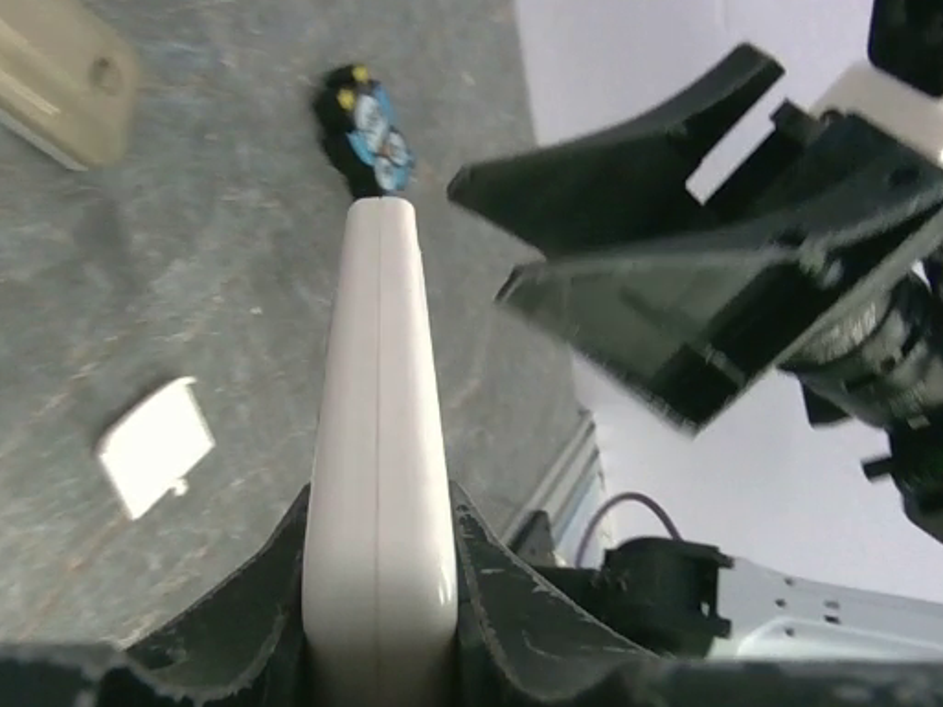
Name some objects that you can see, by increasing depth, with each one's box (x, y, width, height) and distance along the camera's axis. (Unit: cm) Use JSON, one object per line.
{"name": "white plastic piece", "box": [97, 376, 116, 144], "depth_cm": 29.0}
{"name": "black and blue object", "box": [312, 64, 103, 136], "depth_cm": 40.8}

